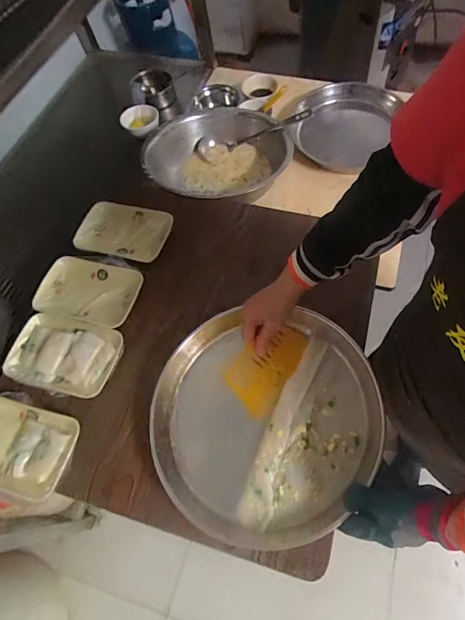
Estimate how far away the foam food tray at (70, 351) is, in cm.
62.9
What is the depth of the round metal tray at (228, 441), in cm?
56.8
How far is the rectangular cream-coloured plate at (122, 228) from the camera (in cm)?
74.5
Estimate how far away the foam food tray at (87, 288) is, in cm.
69.0
